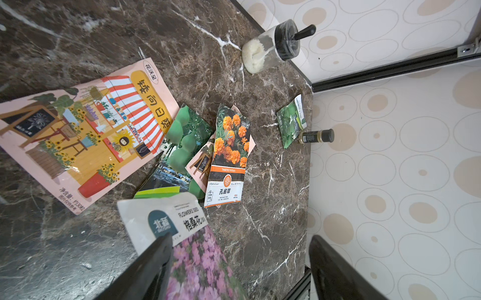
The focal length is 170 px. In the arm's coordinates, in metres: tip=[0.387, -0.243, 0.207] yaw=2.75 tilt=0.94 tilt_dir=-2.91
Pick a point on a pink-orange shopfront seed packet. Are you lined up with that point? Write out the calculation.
Pink-orange shopfront seed packet: pixel (81, 134)
Going straight down, the gripper lands at: (131, 192)
Offset right in the image ≈ -0.051 m
Offset up in the image ≈ 0.068 m
Image right, in the arm's axes = (cos(yaw), sin(yaw)) = (cos(2.75), sin(2.75)) = (-0.924, 0.382)
Image up, in the arm's axes = (-sin(yaw), cos(yaw)) = (-0.382, -0.924)
Move = offset right × image right + offset up × image up = -0.051 × (-0.924, 0.382) + 0.068 × (-0.382, -0.924) = (0.021, -0.082) m
Target = tip + move = (0.387, -0.243) + (0.021, -0.082) = (0.408, -0.325) m
Length of the move = √(0.021² + (-0.082)²) = 0.085 m
Lined up (within 0.02 m)? 0.085 ≥ 0.02, so no
